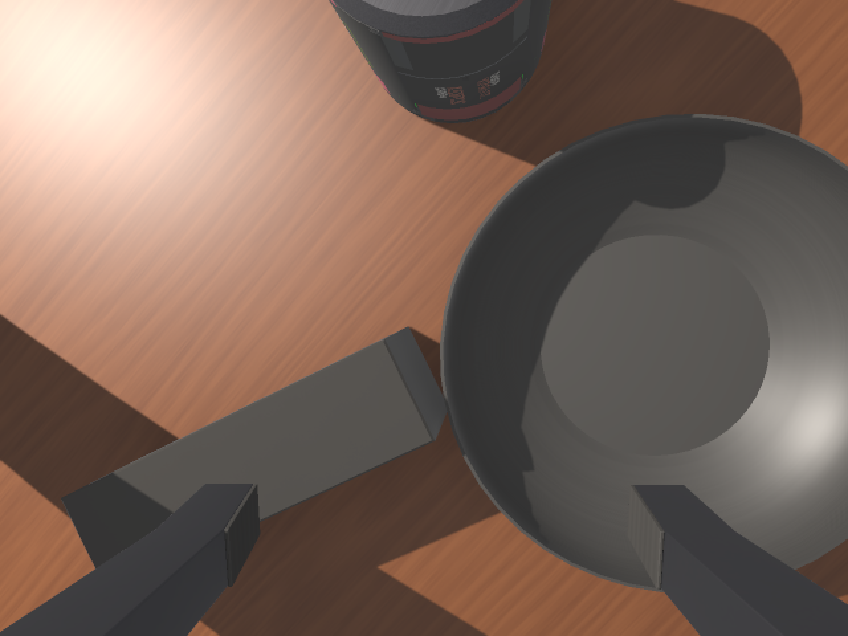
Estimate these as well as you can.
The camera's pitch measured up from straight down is 7 degrees.
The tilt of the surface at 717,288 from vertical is 90 degrees.
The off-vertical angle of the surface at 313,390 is 90 degrees.
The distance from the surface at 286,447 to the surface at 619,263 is 0.151 m.
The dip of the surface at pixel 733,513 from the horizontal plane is 41 degrees.
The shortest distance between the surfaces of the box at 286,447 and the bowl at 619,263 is 0.005 m.
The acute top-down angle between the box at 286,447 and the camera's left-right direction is 26 degrees.
